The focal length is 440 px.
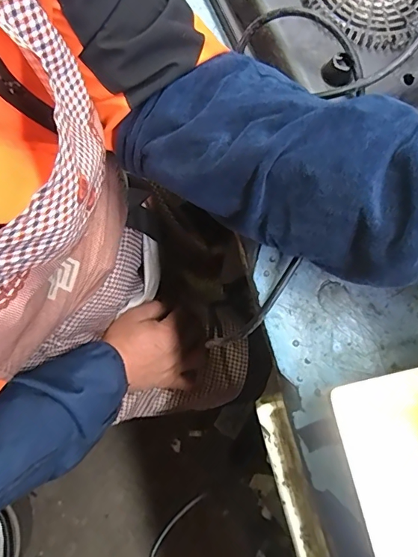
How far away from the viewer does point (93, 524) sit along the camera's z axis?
3.648ft

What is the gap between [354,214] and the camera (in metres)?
0.246

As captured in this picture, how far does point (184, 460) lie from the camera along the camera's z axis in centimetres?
113.1

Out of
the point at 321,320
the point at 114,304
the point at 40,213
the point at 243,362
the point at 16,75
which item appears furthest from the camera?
the point at 243,362

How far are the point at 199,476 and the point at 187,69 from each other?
3.369 ft

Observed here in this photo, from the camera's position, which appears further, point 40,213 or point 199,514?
point 199,514

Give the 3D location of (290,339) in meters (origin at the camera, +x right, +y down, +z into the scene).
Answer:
(0.062, 0.041, 0.349)

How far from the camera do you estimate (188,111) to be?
0.928 feet

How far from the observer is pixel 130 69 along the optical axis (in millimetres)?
265

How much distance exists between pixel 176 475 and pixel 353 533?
33.63 inches

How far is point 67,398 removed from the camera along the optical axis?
476mm

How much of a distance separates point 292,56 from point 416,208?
0.594 feet

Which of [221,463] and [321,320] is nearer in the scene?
[321,320]

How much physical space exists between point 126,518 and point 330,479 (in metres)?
0.911

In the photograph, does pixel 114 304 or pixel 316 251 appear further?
pixel 114 304

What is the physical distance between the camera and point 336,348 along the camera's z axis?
1.146 feet

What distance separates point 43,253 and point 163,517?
3.369ft

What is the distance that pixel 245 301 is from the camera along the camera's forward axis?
751mm

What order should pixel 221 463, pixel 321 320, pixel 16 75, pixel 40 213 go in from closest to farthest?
pixel 40 213
pixel 16 75
pixel 321 320
pixel 221 463

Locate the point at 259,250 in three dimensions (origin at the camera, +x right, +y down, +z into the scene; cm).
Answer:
(4.0, -2.8, 35.2)

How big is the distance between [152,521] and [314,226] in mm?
1034

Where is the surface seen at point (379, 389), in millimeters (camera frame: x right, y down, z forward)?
(107, 65, 295)

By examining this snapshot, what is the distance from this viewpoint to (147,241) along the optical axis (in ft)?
1.786
